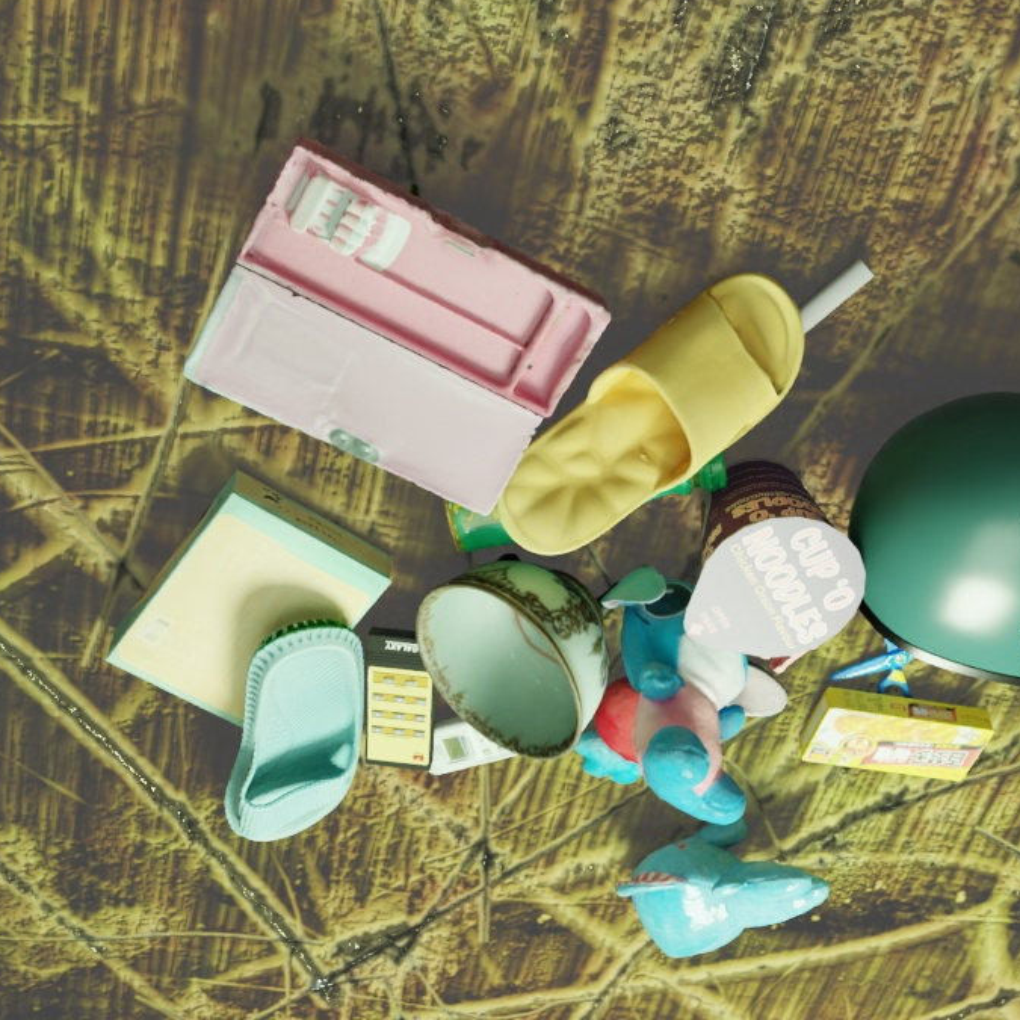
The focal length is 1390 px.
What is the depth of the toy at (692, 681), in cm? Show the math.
Edge pixels: (634, 570), (731, 822)
Actual size ≈ 21.1 cm
Size in pixels = √((731 − 634)² + (822 − 570)²) = 270 px
Depth = focal length × actual size / size in pixels = 1390 × 21.1 / 270 = 108.6 cm
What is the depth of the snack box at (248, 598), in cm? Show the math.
Edge pixels: (322, 514), (183, 699)
Actual size ≈ 18.2 cm
Size in pixels = √((322 − 183)² + (699 − 514)²) = 231 px
Depth = focal length × actual size / size in pixels = 1390 × 18.2 / 231 = 109.5 cm
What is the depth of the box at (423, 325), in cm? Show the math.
Edge pixels: (242, 247), (553, 414)
Actual size ≈ 23.4 cm
Size in pixels = √((553 − 242)² + (414 − 247)²) = 353 px
Depth = focal length × actual size / size in pixels = 1390 × 23.4 / 353 = 92.1 cm
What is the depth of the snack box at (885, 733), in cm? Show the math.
Edge pixels: (808, 721), (986, 744)
Actual size ≈ 15.6 cm
Size in pixels = √((986 − 808)² + (744 − 721)²) = 179 px
Depth = focal length × actual size / size in pixels = 1390 × 15.6 / 179 = 121.1 cm
